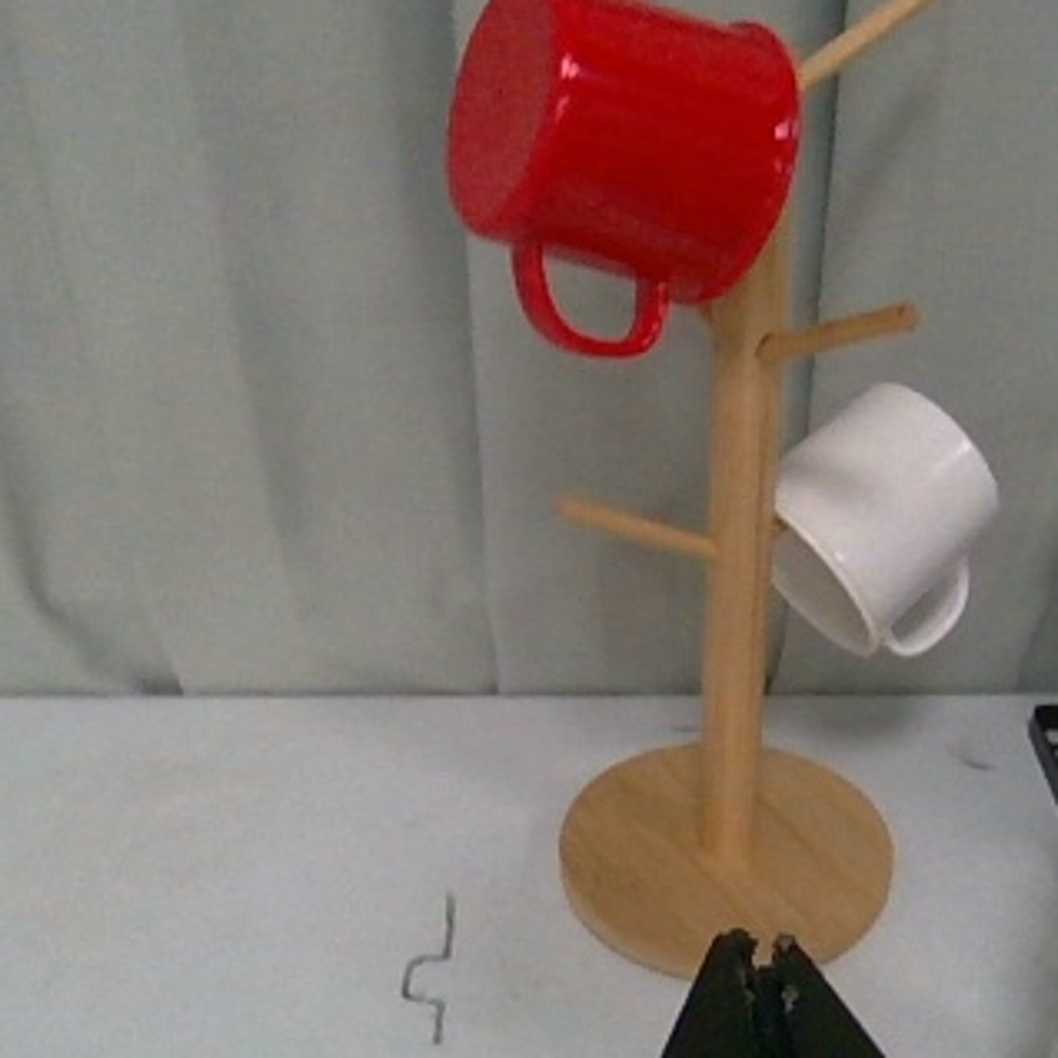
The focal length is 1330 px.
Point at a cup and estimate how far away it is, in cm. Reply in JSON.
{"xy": [620, 128], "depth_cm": 31.6}
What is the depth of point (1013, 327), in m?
0.476
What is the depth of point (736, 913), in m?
0.473
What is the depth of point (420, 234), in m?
0.461
